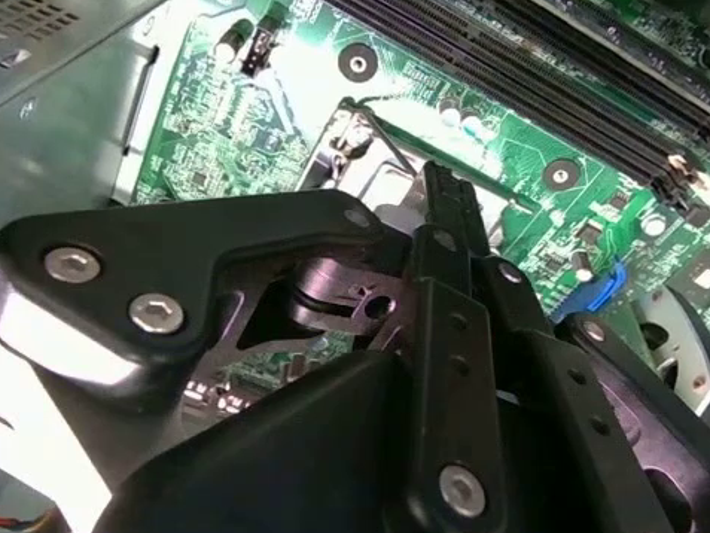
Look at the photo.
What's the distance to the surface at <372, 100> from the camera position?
18.2 cm.

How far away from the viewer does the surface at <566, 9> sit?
13.3 cm.

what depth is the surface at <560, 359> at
9.5 cm.

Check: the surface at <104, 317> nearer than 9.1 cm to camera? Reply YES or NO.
YES.

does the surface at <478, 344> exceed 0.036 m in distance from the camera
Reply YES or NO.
YES.

